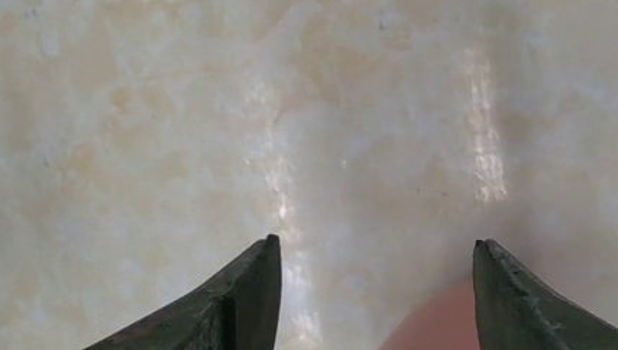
[request] Does the camera see the point at column 272, row 114 from a shorter distance than the point at column 71, row 208? Yes or no?
[reply] Yes.
[request] From the viewpoint of this shot, is the point at column 290, row 138 under 70 centimeters away? Yes or no?
[reply] Yes.
[request] Tell me: the point at column 278, row 336 or the point at column 443, row 300, which is nearer the camera? Reply in plain English.
[reply] The point at column 443, row 300, I think.
[request] Is the point at column 102, row 68 at less than 20 centimeters from the camera? Yes or no?
[reply] No.
[request] How far would I have to move to get from the point at column 272, row 114 to the point at column 102, row 68 in a straight line? Reply in plain English.
[reply] That's roughly 10.8 centimeters.
[request] How far does the camera sit from the point at column 539, row 86? Reply in plain English.
[reply] I'd say 26.1 centimeters.
[request] Estimate how far the point at column 71, row 208 lies from the point at column 443, row 300 in the physical scene. Reply in plain English.
[reply] 23.5 centimeters or so.
